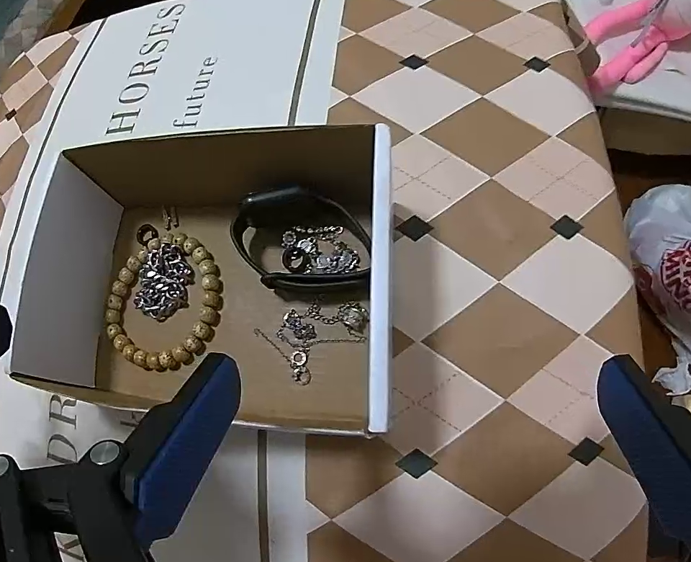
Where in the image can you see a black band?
[249,231]

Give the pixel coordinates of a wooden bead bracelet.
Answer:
(163,354)

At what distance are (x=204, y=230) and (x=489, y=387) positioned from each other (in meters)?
0.176

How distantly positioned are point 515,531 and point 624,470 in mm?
63

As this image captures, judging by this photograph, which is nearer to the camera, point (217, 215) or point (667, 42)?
point (217, 215)

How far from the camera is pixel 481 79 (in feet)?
0.834

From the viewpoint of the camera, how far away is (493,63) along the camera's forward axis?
0.843ft

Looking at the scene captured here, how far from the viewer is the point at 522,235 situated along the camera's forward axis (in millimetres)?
221

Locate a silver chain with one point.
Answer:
(163,279)

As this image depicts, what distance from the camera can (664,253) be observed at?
0.503 metres

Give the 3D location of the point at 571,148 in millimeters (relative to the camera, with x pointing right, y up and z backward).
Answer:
(133, 78, -231)

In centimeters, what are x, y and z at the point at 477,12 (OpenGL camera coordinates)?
(9.2, 19.7, -27.3)

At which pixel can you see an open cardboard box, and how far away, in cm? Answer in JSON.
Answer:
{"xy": [61, 262], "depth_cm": 20.6}

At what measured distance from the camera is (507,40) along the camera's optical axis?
0.262m

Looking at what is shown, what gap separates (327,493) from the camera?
0.657 ft

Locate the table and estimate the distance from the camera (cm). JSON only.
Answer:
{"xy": [493, 204], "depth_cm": 22.9}

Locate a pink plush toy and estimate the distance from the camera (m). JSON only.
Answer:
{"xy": [681, 15], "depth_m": 0.457}

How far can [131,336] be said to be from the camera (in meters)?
0.236

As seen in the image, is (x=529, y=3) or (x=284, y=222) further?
(x=529, y=3)

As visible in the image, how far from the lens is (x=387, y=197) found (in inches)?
6.35

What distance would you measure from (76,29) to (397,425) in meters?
0.468

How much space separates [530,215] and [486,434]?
11.8cm

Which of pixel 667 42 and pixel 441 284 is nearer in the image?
pixel 441 284
